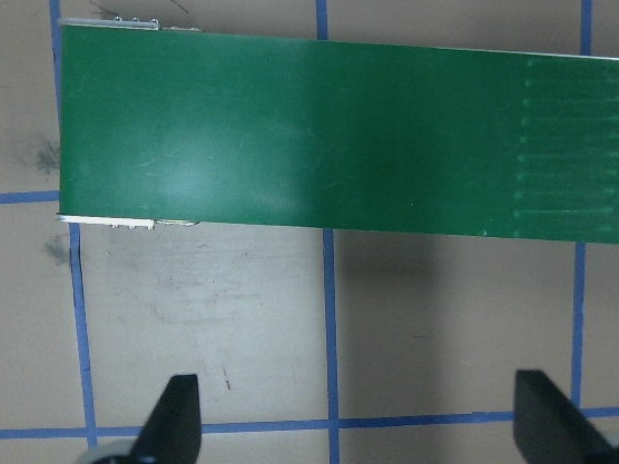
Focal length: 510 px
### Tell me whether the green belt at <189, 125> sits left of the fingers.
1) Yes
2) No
1

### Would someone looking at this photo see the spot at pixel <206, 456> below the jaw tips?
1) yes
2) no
1

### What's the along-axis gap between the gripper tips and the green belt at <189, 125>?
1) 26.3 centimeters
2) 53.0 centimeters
1

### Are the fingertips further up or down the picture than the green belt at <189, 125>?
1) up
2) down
2

